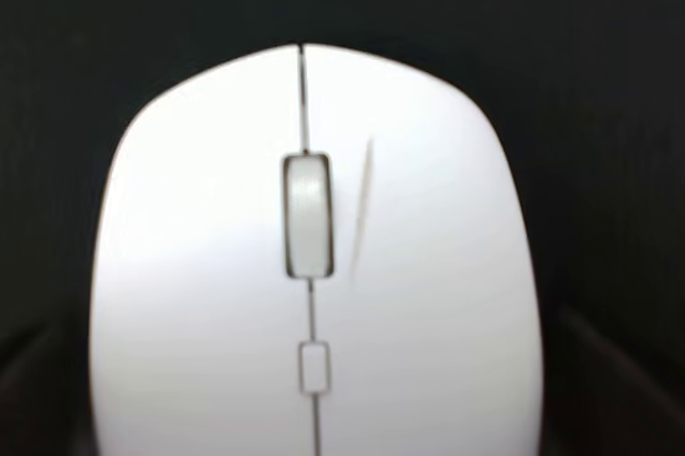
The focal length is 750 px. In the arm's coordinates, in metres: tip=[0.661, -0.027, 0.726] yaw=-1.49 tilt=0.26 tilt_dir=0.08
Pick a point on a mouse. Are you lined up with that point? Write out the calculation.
Mouse: pixel (312, 256)
Where the gripper would land: (314, 354)
Offset right in the picture: about -0.001 m
Offset up in the picture: about 0.022 m
Picture right, in the arm's axes = (cos(yaw), sin(yaw)) = (cos(-1.49), sin(-1.49)) = (0.081, -0.997)
Picture up, in the arm's axes = (-sin(yaw), cos(yaw)) = (0.997, 0.081)
Move = offset right * picture right + offset up * picture up = -0.001 * (0.081, -0.997) + 0.022 * (0.997, 0.081) = (0.022, 0.003) m
New position = tip + move = (0.661, -0.027) + (0.022, 0.003) = (0.683, -0.024) m
Distance to move = sqrt(0.022^2 + 0.003^2) = 0.022 m
Lined up (within 0.02 m)? 0.022 >= 0.02, so no
